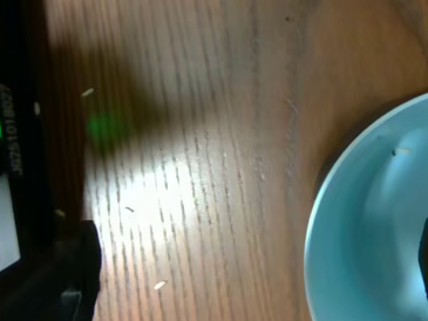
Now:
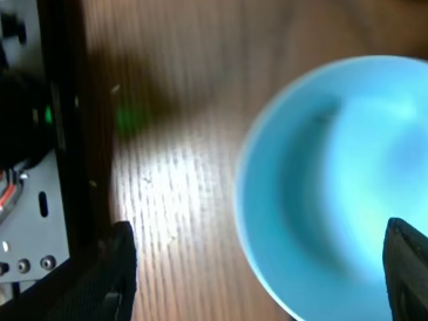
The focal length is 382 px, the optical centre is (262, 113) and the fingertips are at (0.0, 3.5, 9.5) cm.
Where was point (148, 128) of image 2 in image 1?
[130, 142]
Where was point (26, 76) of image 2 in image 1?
out of view
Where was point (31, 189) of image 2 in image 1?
out of view
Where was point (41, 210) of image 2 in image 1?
out of view
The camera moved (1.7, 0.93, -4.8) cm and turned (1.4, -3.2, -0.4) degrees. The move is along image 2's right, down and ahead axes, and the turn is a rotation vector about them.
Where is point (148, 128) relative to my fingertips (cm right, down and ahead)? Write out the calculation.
Same point in image 1: (130, 142)
Lens distortion: small
Without the rotation = (130, 142) rotated by (-1.4, 3.2, 0.4) degrees = (153, 150)
Shift in y = 150 - 128 = 22 px
Pixels from centre = 150 - 113 = 37 px
Depth = (focal length * move down - pixels from centre * move ahead) / shift = (382 * 0.93 - 37 * (-4.8)) / 22 = (355.26 - (-177.6)) / 22 = 532.86 / 22 = 24.2 cm
Right of the camera = (x - centre x) * depth / focal length = (148 - 262) * 24.2 / 382 = -7.2 cm
Down from the camera = (y - centre y) * depth / focal length = (128 - 113) * 24.2 / 382 = 1.0 cm
From the fingertips = (right, down, depth) - fingertips = (-7.2, 1.0, 24.2) - (0.0, 3.5, 9.5) = (-7.2, -2.5, 14.7) cm
Between the fingers? no
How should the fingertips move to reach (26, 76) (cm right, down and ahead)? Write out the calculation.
Same point in image 1: out of view, so can't triangulate
Depth by eye ≈ 22.7 cm
Right of the camera ≈ -14.2 cm
Down from the camera ≈ -2.2 cm
From the fingertips = (right, down, depth) - fingertips = (-14.2, -2.2, 22.7) - (0.0, 3.5, 9.5) = (-14.2, -5.7, 13.2) cm
Between the fingers? no
